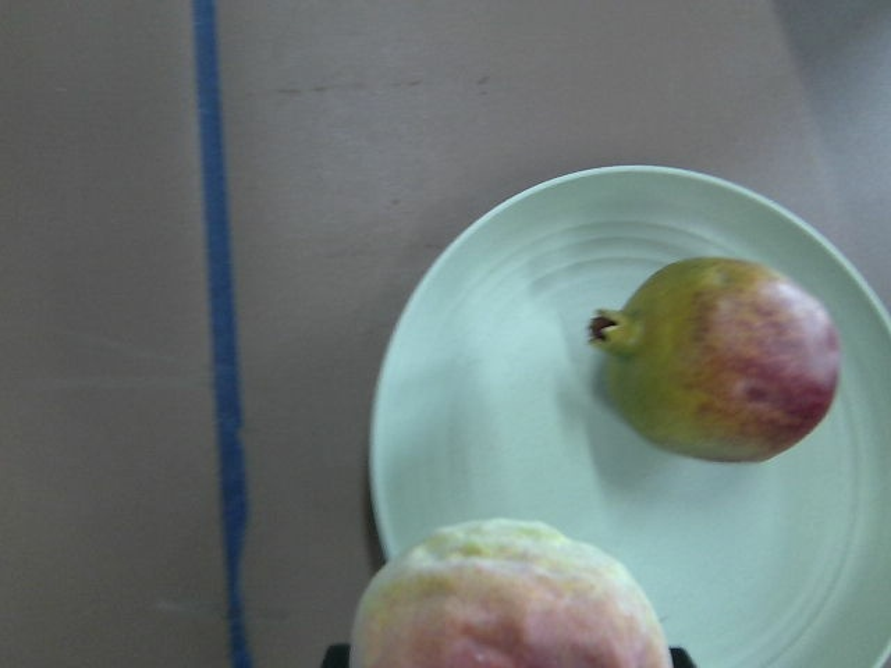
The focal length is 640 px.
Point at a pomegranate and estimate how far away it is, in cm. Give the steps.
Location: (726, 359)
Edges: (629, 422), (814, 299)
Size in pixels = sqrt((814 - 629)^2 + (422 - 299)^2) = 222 px
Actual size: about 7.7 cm
Distance = focal length * actual size / size in pixels = 640 * 7.7 / 222 = 22.2 cm
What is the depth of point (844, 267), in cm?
28.4
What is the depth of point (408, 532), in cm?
24.1
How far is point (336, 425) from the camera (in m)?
0.258
